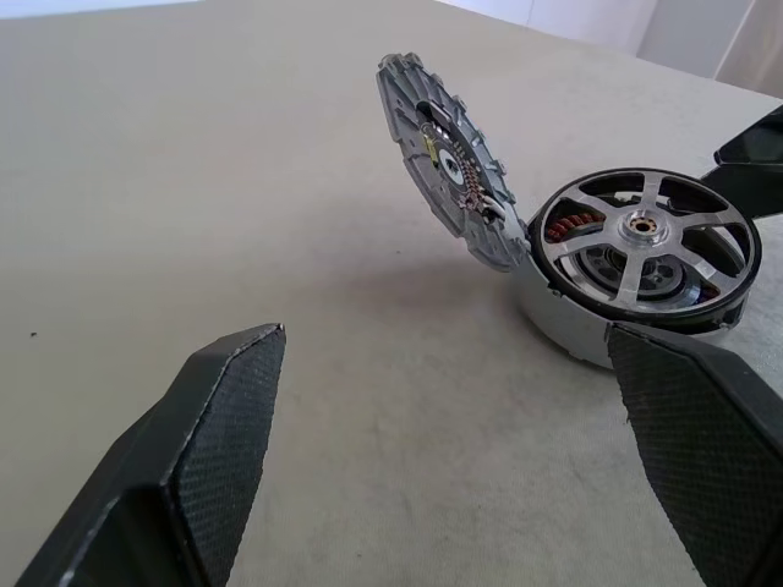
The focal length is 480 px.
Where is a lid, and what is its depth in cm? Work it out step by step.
Position in the image: (447, 158)
Edge pixels: (385, 58), (516, 265)
Apparent span = √((516 - 385)² + (265 - 58)²) = 245 px
Actual span ≈ 9.3 cm
Depth = focal length · actual span / apparent span = 480 · 9.3 / 245 = 18.2 cm
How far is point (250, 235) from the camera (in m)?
0.248
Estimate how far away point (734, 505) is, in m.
0.065
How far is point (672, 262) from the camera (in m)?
0.183
